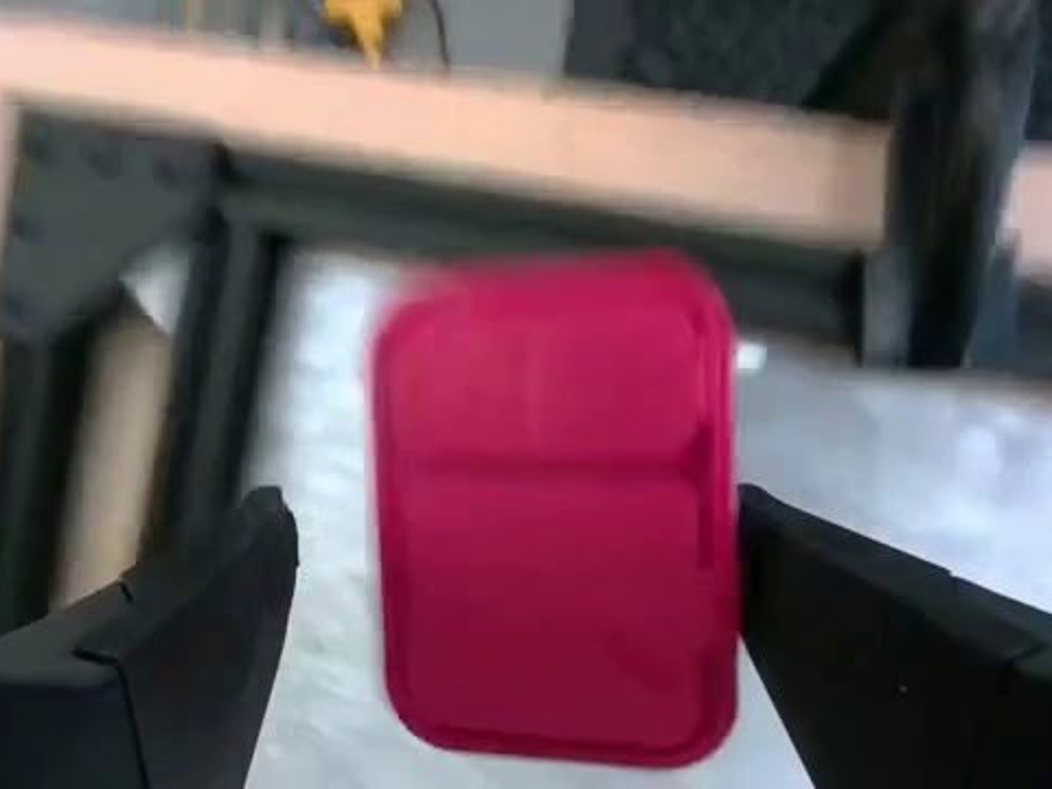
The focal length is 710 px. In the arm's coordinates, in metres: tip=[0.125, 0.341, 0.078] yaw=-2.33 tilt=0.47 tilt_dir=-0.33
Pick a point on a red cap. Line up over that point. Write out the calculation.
Red cap: pixel (559, 505)
Going straight down, the gripper lands at: (505, 525)
Error right in the image ≈ 0.010 m
Error up in the image ≈ 0.004 m
Image right, in the arm's axes = (cos(yaw), sin(yaw)) = (cos(-2.33), sin(-2.33)) = (-0.688, -0.725)
Image up, in the arm's axes = (-sin(yaw), cos(yaw)) = (0.725, -0.688)
Move = error right × image right + error up × image up = 0.010 × (-0.688, -0.725) + 0.004 × (0.725, -0.688) = (-0.004, -0.010) m
Target = tip + move = (0.125, 0.341) + (-0.004, -0.010) = (0.121, 0.331) m
Length of the move = √((-0.004)² + (-0.010)²) = 0.011 m
Lined up before the move (within 0.02 m)? 0.011 < 0.02, so yes
